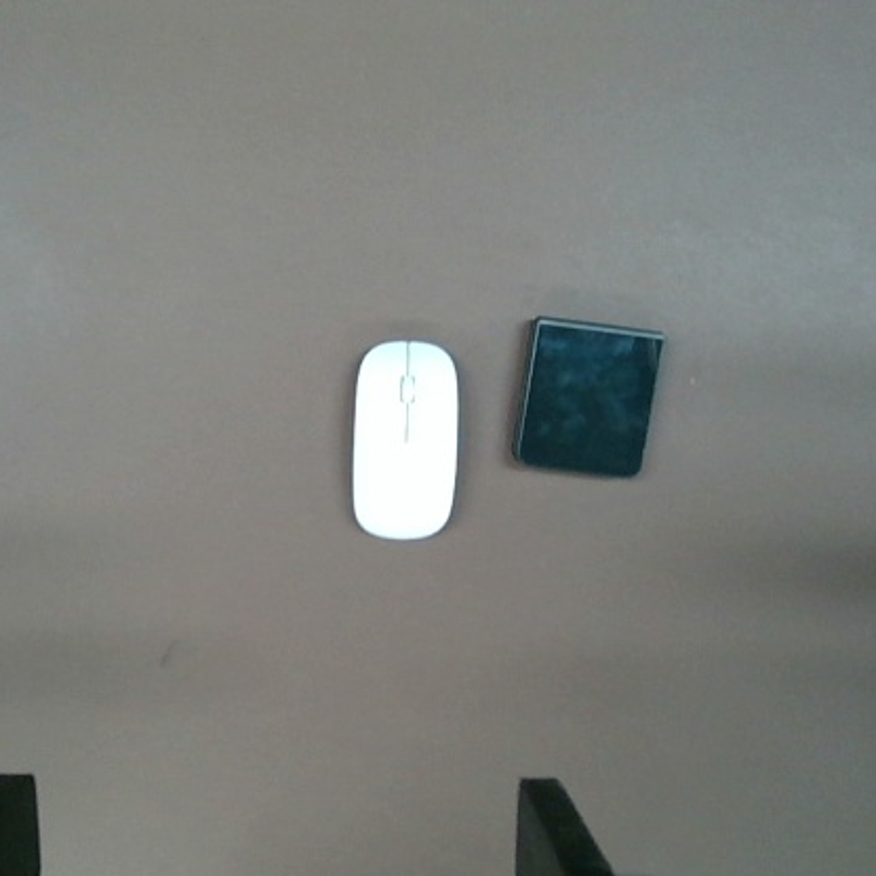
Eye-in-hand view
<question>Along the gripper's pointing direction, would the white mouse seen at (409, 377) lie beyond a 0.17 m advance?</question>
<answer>Yes</answer>
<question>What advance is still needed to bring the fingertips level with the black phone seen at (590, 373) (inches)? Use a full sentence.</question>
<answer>Along where the gripper points, the separation between its tips and the black phone seen at (590, 373) is 11.9 in.</answer>
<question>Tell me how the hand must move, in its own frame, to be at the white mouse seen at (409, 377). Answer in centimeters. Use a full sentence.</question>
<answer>Go 5.4 cm to the right, 11.2 cm up and 29.8 cm forward.</answer>
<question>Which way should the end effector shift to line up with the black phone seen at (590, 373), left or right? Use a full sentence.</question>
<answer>To grasp the black phone seen at (590, 373), the jaws have to slide right.</answer>
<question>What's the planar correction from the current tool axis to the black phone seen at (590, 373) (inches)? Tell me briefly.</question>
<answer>You'd move 6.2 in to the right and 4.5 in up.</answer>
